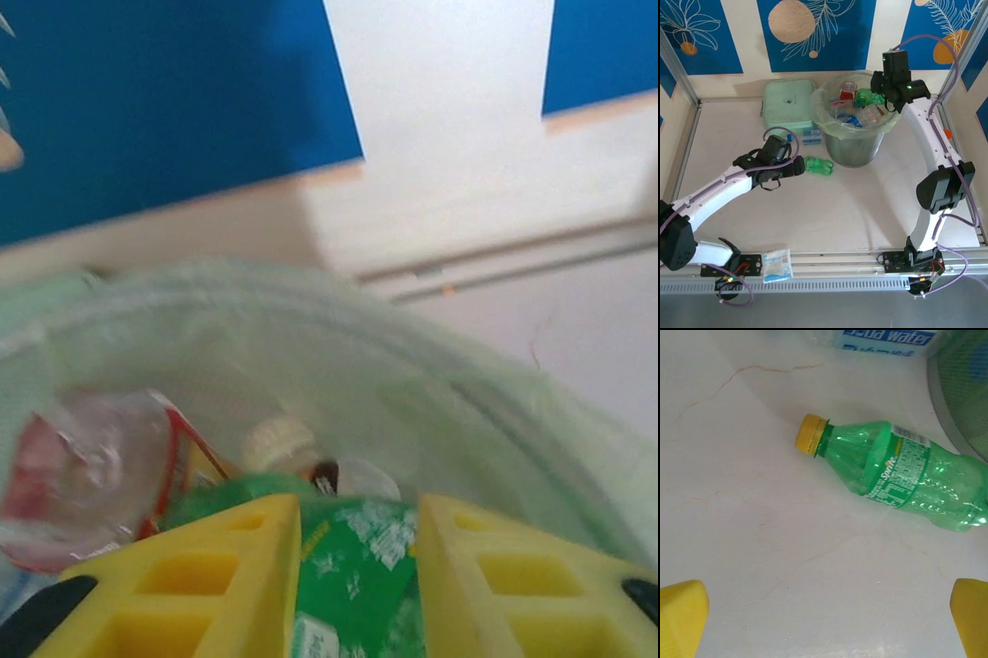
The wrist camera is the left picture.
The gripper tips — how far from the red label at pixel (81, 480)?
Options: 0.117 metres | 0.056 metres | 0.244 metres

0.117 metres

